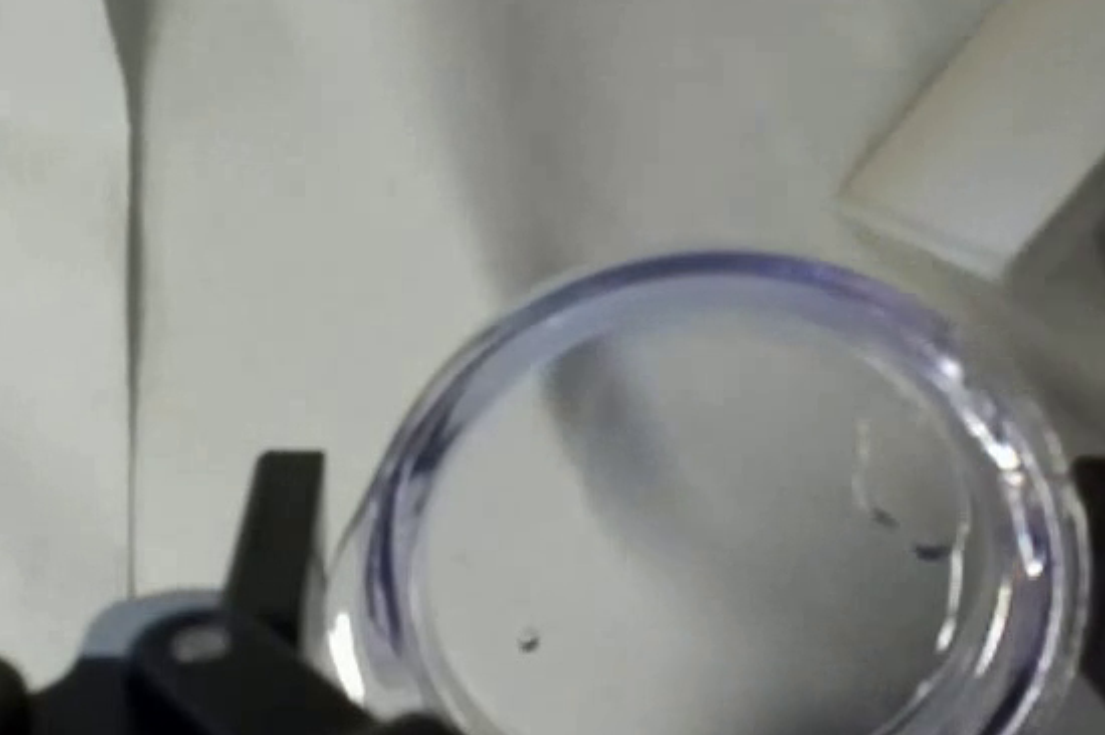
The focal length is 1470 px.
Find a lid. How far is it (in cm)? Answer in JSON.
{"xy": [724, 583], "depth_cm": 22.1}
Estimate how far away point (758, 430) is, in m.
0.216
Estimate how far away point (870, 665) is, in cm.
22.3
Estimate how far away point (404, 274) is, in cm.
21.1
